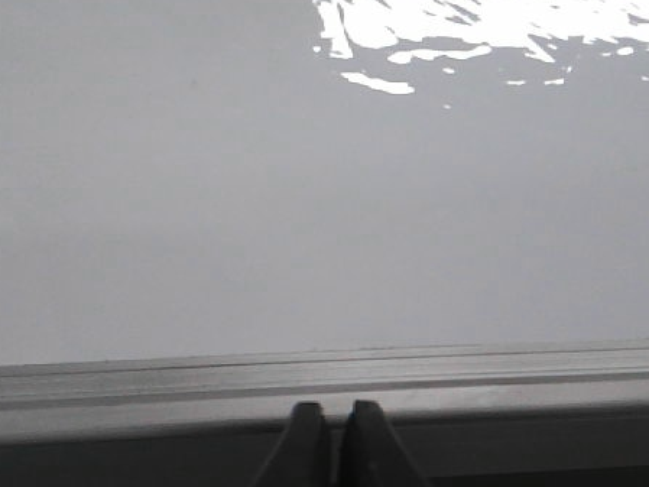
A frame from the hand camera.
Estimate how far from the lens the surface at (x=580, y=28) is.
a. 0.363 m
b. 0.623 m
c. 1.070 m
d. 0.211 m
d
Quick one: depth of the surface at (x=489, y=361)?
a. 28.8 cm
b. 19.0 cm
b
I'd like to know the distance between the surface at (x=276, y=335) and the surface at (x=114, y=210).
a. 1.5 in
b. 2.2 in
b
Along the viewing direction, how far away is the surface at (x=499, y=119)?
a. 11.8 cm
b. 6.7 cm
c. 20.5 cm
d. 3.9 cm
c
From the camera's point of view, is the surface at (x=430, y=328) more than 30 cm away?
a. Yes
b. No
b
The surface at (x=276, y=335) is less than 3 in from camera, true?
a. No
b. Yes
a
